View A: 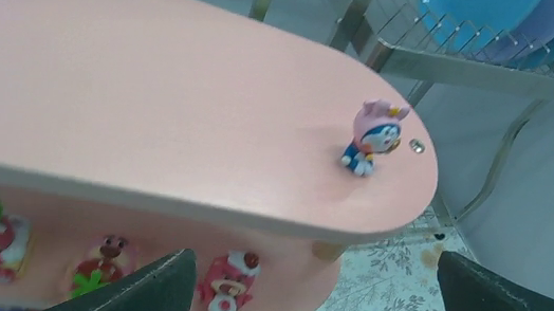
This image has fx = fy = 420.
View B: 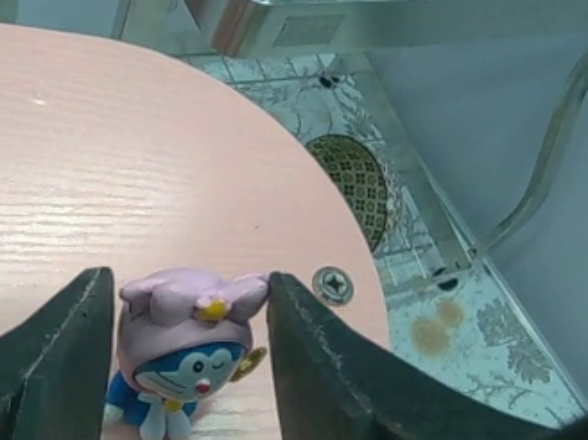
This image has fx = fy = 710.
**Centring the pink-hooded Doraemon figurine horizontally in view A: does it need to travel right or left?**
left

